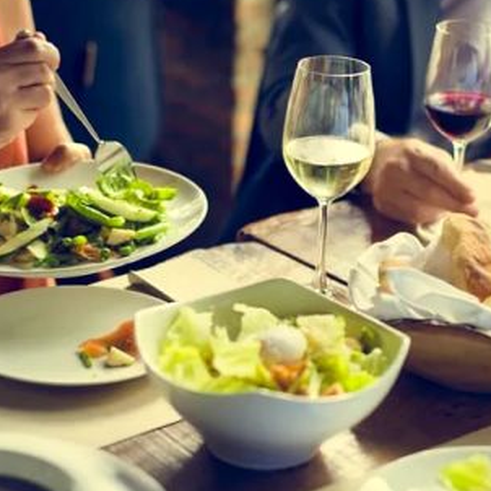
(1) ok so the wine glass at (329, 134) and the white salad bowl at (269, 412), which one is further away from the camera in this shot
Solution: the wine glass
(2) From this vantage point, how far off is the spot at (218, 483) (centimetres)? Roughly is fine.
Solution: approximately 156 cm
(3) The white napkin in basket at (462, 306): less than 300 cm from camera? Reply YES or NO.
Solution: YES
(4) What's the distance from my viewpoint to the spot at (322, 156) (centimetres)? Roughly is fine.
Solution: approximately 181 cm
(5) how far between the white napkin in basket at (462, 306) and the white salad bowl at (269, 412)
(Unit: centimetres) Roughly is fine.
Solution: approximately 24 cm
